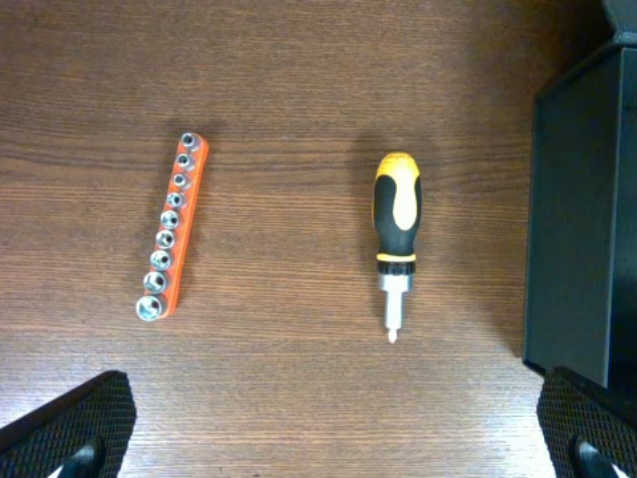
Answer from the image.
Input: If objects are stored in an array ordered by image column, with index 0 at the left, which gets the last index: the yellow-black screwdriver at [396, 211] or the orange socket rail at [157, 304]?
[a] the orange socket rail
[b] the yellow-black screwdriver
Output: [b] the yellow-black screwdriver
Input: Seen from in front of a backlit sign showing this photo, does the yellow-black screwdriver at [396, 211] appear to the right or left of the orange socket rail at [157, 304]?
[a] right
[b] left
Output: [a] right
